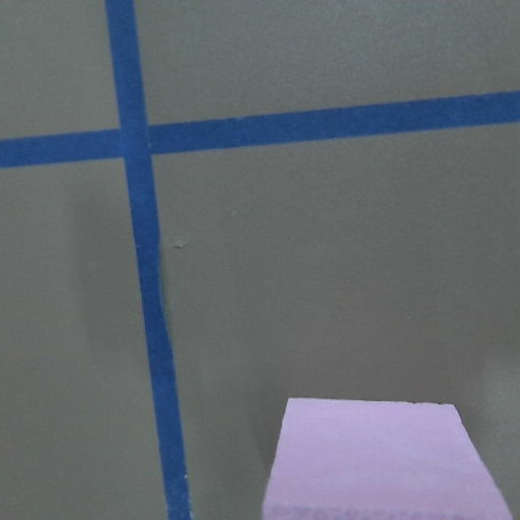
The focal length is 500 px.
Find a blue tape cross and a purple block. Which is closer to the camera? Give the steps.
Blue tape cross: at (141, 211), depth ≈ 18.3 cm
Purple block: at (355, 459), depth ≈ 14.5 cm
Compare the depths: 14.5 < 18.3
Closer to the camera: purple block
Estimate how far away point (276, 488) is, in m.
0.131
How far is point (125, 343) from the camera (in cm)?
19.2
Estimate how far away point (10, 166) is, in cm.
18.4
